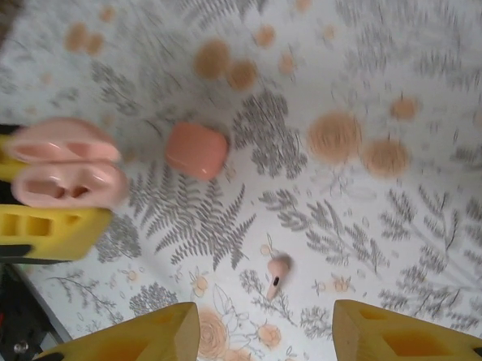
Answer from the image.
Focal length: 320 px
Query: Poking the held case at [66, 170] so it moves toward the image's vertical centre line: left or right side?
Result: Left.
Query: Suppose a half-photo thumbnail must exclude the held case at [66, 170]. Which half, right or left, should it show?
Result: Right.
